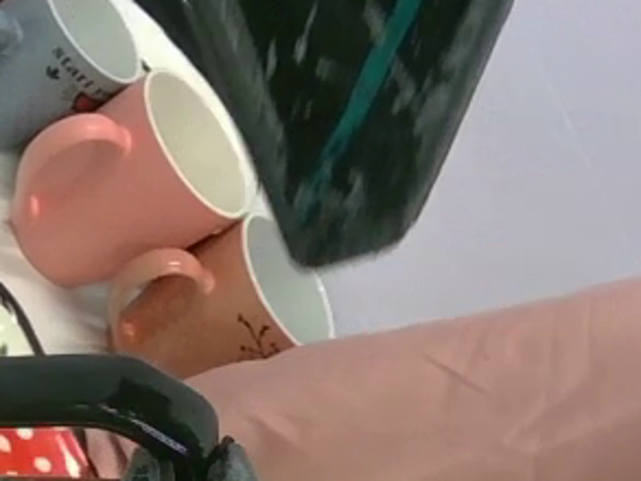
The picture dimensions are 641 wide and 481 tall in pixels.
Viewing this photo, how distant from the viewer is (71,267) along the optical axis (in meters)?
0.464

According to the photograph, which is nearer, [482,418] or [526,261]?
[482,418]

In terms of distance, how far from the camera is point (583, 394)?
35.3cm

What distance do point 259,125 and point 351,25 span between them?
0.013 meters

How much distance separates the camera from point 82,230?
0.448 meters

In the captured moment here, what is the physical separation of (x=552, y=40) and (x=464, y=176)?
11.9cm

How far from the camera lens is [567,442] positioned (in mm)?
372

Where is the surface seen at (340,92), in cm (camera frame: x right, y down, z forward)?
(0.2, -1.4, 9.4)

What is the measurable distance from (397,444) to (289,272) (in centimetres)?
16.7

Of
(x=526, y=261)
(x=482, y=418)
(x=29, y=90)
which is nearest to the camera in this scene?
(x=482, y=418)

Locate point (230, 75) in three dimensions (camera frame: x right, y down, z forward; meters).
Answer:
(-0.009, -0.016, 0.095)

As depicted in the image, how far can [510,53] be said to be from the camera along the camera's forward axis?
30.74 inches

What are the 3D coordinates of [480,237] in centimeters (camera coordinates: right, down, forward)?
(12.0, 0.0, 75.0)

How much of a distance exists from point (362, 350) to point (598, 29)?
1.545ft

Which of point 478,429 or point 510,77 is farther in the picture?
point 510,77

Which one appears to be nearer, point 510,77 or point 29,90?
point 29,90

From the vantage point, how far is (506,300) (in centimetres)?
72.8

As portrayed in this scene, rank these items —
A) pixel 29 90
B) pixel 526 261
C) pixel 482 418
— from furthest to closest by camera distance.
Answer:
pixel 526 261
pixel 29 90
pixel 482 418

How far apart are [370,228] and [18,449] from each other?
33.2 cm

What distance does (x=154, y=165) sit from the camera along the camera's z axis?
1.396 feet

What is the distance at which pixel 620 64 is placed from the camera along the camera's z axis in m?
0.741

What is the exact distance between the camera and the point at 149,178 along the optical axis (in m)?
0.428

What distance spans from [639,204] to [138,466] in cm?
63.4
